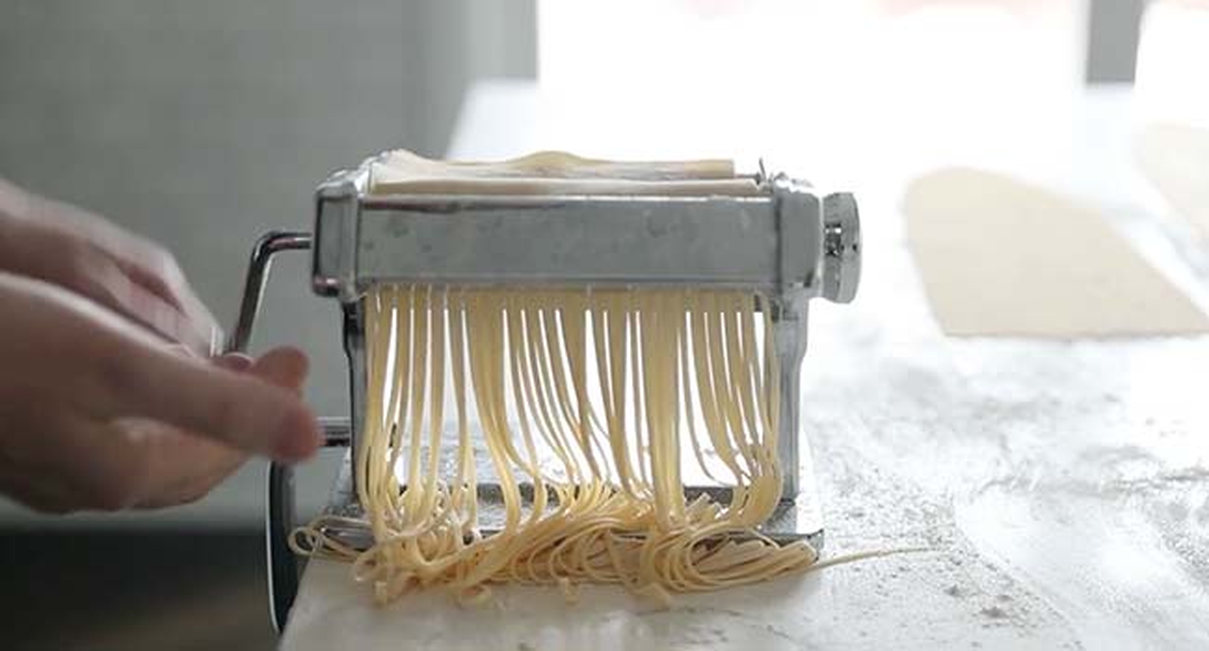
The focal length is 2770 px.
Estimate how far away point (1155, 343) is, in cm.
137.1
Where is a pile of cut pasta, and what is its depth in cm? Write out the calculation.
Location: (564, 441)
Edge pixels: (359, 449), (776, 438)
Apparent size = √((776 − 359)² + (449 − 438)²) = 417 px
Real size ≈ 16.0 cm
Depth = focal length × real size / apparent size = 2770 × 16.0 / 417 = 106.3 cm
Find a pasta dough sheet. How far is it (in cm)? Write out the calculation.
Location: (553, 177)
Edge pixels: (371, 173), (754, 181)
Apparent size = √((754 − 371)² + (181 − 173)²) = 383 px
Real size ≈ 14.9 cm
Depth = focal length × real size / apparent size = 2770 × 14.9 / 383 = 107.8 cm
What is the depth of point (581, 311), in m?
1.046
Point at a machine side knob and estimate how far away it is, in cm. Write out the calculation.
Location: (841, 248)
Edge pixels: (841, 192), (841, 302)
Apparent size = 302 − 192 = 110 px
Real size ≈ 4.2 cm
Depth = focal length × real size / apparent size = 2770 × 4.2 / 110 = 105.8 cm
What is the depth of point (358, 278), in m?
1.024
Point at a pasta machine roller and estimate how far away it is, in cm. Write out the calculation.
Location: (545, 255)
Edge pixels: (239, 317), (858, 261)
Apparent size = √((858 − 239)² + (317 − 261)²) = 622 px
Real size ≈ 23.0 cm
Depth = focal length × real size / apparent size = 2770 × 23.0 / 622 = 102.4 cm
